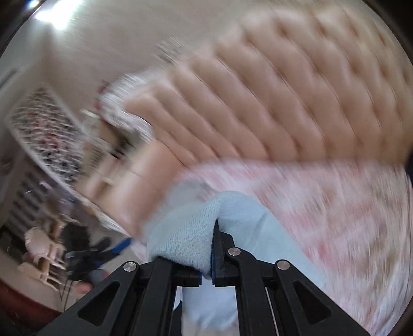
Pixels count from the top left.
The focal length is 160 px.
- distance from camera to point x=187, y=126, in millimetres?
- It's 728 millimetres away.
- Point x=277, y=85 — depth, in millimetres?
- 410 millimetres.
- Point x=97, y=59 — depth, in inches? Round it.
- Maybe 31 inches.
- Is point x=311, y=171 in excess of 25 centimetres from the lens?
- Yep
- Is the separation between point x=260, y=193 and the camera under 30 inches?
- Yep
